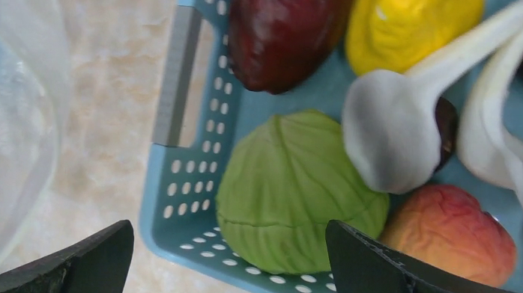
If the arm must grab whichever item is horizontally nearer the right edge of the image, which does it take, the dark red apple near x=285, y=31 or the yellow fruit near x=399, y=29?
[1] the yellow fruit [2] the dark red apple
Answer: [1] the yellow fruit
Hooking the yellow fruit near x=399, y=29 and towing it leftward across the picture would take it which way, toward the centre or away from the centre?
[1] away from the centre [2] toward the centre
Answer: [2] toward the centre
